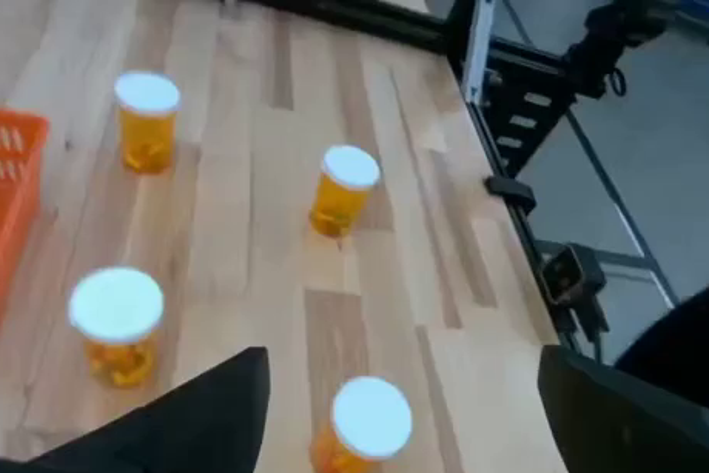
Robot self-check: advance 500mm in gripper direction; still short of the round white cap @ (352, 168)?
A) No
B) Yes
A)
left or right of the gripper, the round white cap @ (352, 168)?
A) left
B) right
A)
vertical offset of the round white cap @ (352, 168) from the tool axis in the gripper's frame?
up by 5mm
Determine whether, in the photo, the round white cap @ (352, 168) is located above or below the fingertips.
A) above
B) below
A)
